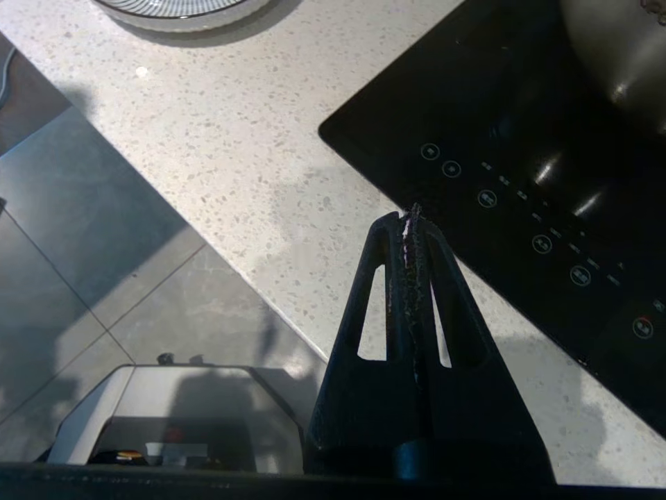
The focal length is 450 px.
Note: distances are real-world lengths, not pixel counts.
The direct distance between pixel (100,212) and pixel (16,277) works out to 24cm.
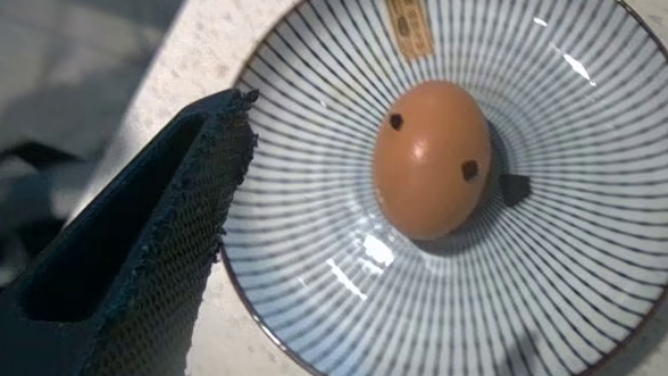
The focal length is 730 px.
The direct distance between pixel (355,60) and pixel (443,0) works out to 4cm.
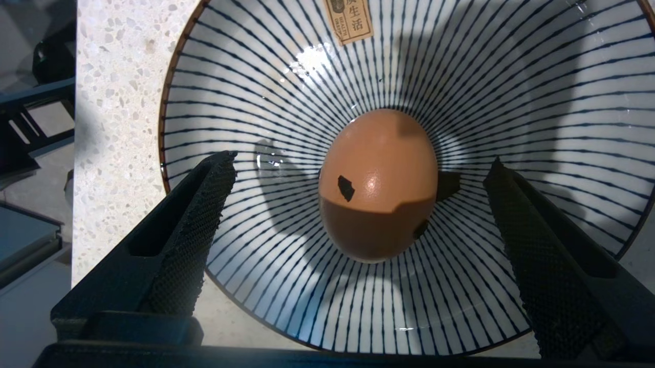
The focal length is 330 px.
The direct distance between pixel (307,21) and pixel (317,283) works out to 12cm.
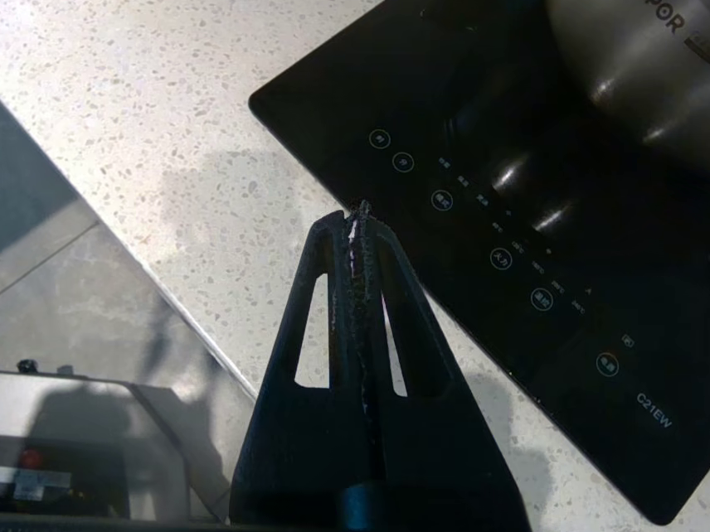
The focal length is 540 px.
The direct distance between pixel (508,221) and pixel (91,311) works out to 90cm.
